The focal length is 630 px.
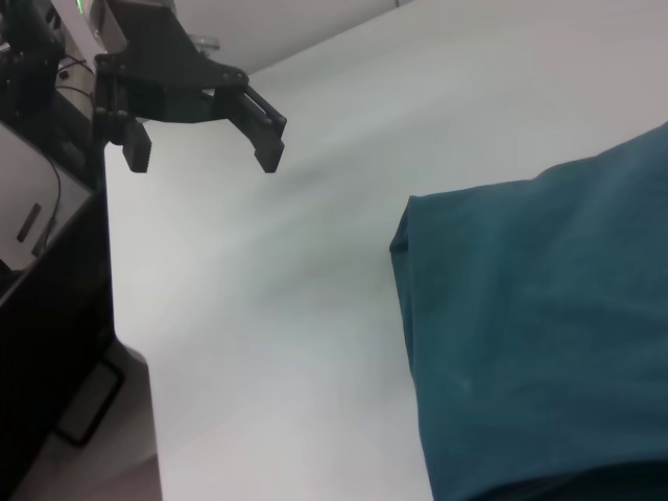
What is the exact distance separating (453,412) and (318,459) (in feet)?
0.273

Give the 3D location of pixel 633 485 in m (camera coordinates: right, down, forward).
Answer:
(0.135, 0.108, 0.294)

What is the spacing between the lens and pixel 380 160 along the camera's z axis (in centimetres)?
57.4

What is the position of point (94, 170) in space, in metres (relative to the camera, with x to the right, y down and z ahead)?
(-0.692, -0.230, 1.788)

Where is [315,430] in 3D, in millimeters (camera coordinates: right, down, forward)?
(-15, 107, 378)

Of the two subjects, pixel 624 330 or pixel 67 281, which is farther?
pixel 67 281

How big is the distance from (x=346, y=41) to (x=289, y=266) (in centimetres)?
38.7

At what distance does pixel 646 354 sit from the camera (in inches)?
13.24

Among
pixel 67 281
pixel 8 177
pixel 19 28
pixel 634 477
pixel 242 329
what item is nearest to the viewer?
pixel 634 477

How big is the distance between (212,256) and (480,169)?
0.783 ft

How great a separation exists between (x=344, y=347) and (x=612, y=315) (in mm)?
166

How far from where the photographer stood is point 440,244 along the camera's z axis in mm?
466

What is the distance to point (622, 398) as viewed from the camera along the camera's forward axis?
319 mm

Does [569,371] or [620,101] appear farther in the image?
[620,101]

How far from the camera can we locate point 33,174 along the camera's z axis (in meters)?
1.750

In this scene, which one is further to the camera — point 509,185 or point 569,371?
point 509,185

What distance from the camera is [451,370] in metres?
0.367

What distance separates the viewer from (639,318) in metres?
0.356

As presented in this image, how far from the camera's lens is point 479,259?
17.41 inches

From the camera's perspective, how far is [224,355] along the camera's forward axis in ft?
1.491

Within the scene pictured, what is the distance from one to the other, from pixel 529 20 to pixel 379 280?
371mm

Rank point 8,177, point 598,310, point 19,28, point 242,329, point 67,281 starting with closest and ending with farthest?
point 598,310
point 242,329
point 67,281
point 19,28
point 8,177

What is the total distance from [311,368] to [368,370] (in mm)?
41
